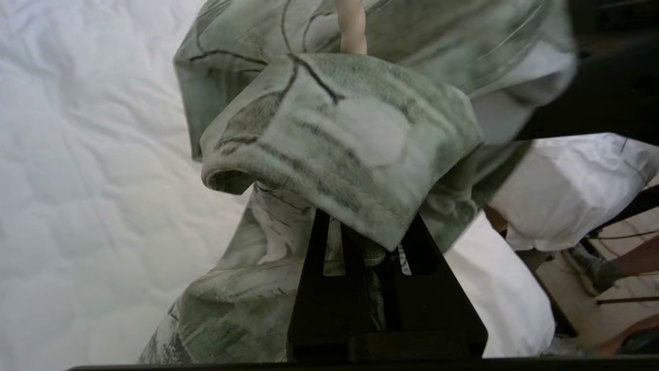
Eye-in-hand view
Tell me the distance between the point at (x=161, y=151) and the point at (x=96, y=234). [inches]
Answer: about 5.1 inches
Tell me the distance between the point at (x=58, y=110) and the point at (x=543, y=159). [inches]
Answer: about 40.2 inches
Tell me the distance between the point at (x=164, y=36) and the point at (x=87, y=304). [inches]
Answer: about 16.1 inches
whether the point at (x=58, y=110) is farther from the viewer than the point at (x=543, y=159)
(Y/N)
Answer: N
